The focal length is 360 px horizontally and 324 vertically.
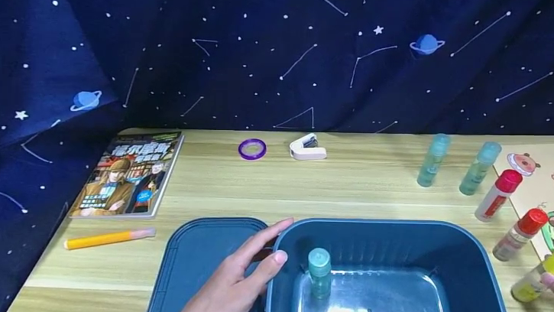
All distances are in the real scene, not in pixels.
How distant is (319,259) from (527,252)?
34.2 cm

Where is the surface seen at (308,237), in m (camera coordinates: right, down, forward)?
(0.042, 0.117, 0.473)

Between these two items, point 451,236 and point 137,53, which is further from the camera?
point 137,53

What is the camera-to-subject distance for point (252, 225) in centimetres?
60.0

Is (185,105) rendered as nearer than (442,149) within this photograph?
No

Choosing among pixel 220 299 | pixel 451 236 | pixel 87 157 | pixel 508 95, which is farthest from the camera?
pixel 87 157

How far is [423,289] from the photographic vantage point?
49.7 cm

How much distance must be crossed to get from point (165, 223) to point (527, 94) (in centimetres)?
66.6

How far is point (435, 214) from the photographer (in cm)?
57.4

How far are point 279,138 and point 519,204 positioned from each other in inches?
17.66

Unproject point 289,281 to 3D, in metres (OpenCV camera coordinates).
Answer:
(0.018, 0.187, 0.494)

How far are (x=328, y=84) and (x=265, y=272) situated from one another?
36.3cm

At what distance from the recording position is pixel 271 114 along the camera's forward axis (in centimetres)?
68.9

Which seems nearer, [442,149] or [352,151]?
[442,149]

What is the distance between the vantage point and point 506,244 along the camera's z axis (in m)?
0.492

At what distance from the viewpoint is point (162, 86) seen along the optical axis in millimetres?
647

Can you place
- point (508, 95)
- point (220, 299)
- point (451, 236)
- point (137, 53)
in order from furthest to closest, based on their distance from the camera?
point (508, 95), point (137, 53), point (451, 236), point (220, 299)

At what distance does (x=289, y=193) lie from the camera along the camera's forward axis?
63.5cm

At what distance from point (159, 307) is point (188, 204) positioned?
0.587 ft

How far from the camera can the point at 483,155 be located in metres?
0.519

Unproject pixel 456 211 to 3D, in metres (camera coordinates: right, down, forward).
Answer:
(0.296, 0.101, 0.575)

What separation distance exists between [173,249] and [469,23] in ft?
1.857

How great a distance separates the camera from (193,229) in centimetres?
59.1
